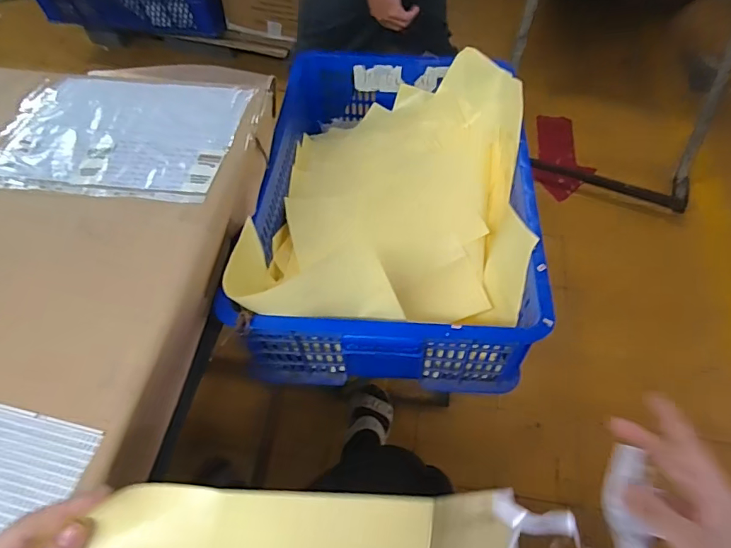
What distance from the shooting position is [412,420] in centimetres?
116.7

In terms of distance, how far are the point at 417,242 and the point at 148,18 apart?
1.502 m

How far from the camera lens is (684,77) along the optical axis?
64.80 inches

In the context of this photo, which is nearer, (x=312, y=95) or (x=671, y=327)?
(x=312, y=95)

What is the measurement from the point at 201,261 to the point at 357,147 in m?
0.464

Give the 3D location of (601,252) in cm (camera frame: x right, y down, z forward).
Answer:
(76.7, -6.9, 147.7)

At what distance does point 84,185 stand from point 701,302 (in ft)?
4.975

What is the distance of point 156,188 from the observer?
1.970ft

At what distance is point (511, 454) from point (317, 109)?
90.9 centimetres

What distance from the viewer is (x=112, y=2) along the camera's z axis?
172.6 centimetres

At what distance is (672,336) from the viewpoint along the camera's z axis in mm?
1250

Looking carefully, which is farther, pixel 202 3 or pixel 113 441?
pixel 202 3

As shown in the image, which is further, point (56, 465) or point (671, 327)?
point (671, 327)

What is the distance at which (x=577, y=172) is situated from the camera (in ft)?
5.082

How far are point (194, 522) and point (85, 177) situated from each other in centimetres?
47.6

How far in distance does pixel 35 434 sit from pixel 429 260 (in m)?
0.532

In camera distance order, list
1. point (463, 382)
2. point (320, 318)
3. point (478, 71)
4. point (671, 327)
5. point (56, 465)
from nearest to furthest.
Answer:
point (56, 465) → point (320, 318) → point (463, 382) → point (478, 71) → point (671, 327)

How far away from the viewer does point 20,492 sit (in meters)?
0.419

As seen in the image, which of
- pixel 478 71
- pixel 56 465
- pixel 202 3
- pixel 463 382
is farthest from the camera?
pixel 202 3

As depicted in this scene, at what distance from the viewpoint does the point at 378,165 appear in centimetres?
89.2

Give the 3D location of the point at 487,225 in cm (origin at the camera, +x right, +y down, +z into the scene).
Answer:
(20.7, -8.3, 78.0)

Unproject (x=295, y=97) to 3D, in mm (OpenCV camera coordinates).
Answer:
(-120, -308, 820)

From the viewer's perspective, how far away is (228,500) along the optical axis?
0.324 meters
